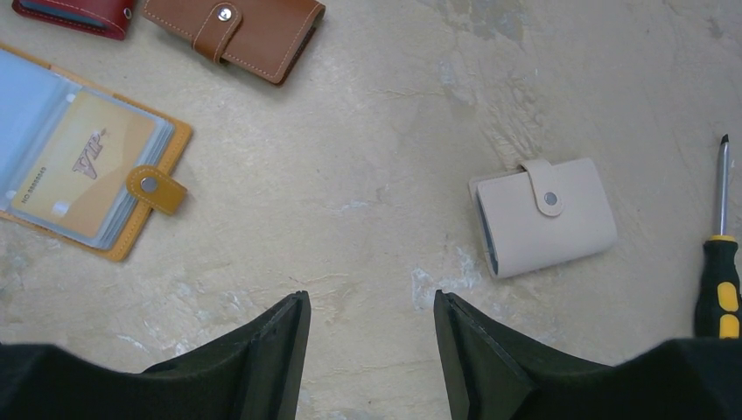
Work out how far left or right the cream wallet at (547, 223) is from the claw. [millimeters] No need to be exact. Tell me briefly.
Around 130 millimeters right.
Of the dark red wallet at (94, 17) and the card holder at (161, 197), which is nearer to your fingertips? Tell me briefly.
closer: the card holder
Along the approach direction, how far is the yellow-orange VIP card past the fingertips? [millimeters] No need to be exact. Tell me briefly.
107 millimeters forward.
What is the forward (approach-axis) distance from the jaw tips to the cream wallet at (547, 223)? [millimeters] No need to be exact. Tell me briefly.
Roughly 118 millimeters ahead of the tips.
